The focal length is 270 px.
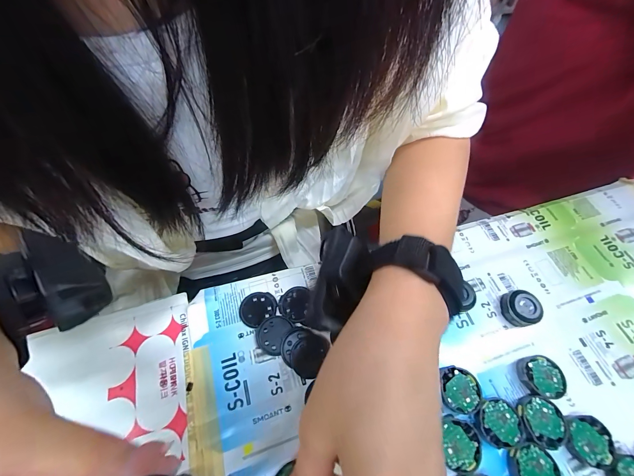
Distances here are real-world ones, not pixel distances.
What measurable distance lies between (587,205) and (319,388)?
368mm

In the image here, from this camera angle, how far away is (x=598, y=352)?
229 mm

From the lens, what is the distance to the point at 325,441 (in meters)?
0.109

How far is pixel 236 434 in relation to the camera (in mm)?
185

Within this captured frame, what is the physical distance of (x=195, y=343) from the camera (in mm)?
212

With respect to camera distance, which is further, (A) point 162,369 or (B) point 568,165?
(B) point 568,165

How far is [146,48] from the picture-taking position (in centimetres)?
11.1

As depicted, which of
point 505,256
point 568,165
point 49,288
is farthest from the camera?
point 568,165

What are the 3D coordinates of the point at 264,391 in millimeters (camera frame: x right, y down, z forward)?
(-38, 112, 200)

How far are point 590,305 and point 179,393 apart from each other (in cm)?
35.5

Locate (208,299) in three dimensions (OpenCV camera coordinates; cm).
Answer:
(-9.0, 5.1, 22.8)

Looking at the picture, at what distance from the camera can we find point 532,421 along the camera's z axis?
0.194m

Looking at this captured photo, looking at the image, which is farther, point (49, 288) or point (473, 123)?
point (473, 123)

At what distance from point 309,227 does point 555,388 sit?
24.0 cm

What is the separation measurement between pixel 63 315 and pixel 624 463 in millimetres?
361

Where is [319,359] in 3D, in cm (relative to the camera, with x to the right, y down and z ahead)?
(0.2, 9.4, 21.2)

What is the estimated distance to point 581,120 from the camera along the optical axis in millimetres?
366

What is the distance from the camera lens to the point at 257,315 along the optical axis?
8.88 inches

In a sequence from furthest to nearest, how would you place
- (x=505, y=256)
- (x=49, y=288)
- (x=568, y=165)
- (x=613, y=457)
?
(x=568, y=165) > (x=505, y=256) > (x=613, y=457) > (x=49, y=288)

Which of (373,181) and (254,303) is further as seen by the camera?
(373,181)

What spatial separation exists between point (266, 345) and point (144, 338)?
0.311 feet

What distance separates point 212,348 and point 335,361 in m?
0.124

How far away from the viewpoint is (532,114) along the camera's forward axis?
43.6 cm
